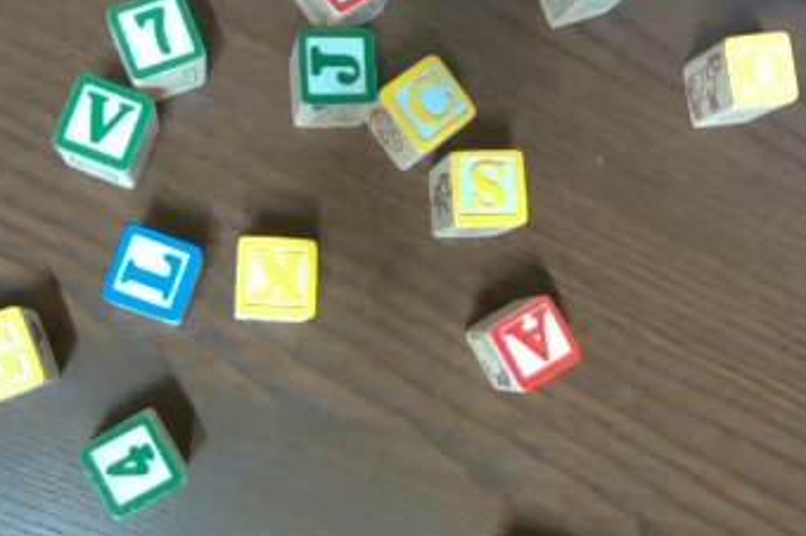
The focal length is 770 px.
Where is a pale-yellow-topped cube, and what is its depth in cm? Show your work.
Position in the image: (276, 259)
Endpoints: (274, 321), (279, 238)
Apparent size = sqrt((279 - 274)^2 + (321 - 238)^2) = 83 px
Actual size: about 3.1 cm
Distance = focal length * actual size / apparent size = 770 * 3.1 / 83 = 28.8 cm
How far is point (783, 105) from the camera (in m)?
0.351
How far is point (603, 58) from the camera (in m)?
0.342
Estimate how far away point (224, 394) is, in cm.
31.9
